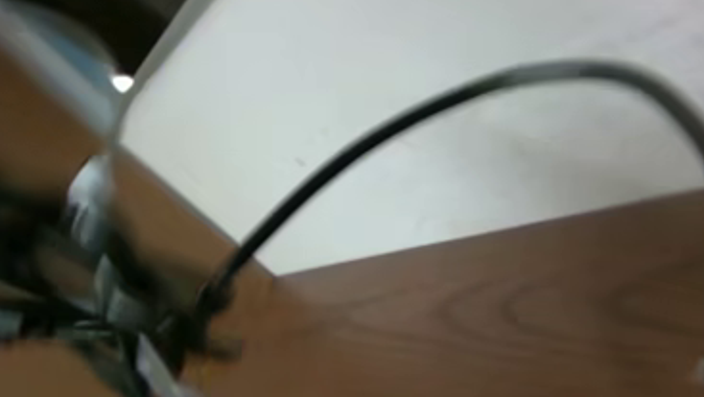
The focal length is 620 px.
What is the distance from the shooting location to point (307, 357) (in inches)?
30.01

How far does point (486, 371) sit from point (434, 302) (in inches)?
5.69

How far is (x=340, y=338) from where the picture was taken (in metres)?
0.734

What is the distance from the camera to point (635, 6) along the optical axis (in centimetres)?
39.1

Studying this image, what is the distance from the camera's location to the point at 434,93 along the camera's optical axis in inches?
21.61

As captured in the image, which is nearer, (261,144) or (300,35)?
(300,35)

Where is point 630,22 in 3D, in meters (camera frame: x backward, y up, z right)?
(-0.400, 0.113, 0.180)

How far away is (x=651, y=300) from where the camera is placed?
420mm

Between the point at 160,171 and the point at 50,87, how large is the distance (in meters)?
0.198

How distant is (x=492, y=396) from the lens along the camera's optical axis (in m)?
0.468

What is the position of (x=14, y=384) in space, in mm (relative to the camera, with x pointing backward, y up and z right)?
(-871, -260, -469)

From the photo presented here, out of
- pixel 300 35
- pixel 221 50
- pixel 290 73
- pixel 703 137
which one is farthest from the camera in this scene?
pixel 221 50

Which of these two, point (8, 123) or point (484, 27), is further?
point (8, 123)

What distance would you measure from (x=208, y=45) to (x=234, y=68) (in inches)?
1.42

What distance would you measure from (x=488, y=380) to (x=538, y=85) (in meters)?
0.235

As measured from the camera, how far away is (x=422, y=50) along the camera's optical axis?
52.0cm

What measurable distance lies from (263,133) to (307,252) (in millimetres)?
251

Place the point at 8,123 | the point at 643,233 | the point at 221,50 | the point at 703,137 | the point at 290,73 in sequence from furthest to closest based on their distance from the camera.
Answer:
the point at 8,123 → the point at 221,50 → the point at 290,73 → the point at 643,233 → the point at 703,137

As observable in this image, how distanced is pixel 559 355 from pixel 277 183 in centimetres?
49.1

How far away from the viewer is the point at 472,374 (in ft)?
1.653

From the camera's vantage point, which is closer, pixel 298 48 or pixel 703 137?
pixel 703 137

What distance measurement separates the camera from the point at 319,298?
2.873ft

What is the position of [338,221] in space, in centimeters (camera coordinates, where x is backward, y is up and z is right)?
(-82.5, -3.2, -1.6)
